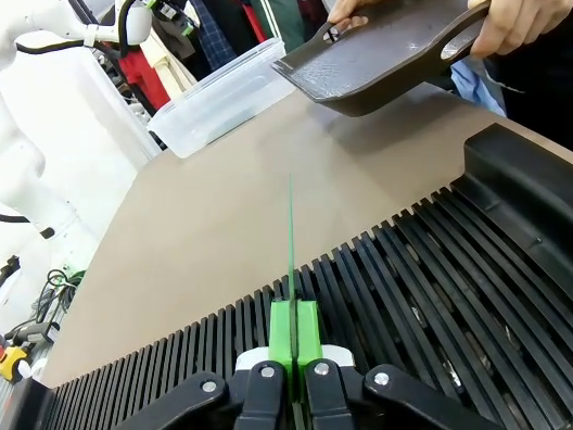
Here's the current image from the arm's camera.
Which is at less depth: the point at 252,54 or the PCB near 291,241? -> the PCB near 291,241
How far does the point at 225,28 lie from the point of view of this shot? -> roughly 170.8 cm
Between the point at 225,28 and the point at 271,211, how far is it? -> roughly 159.1 cm
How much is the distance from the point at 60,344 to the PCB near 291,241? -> roughly 33.8 cm
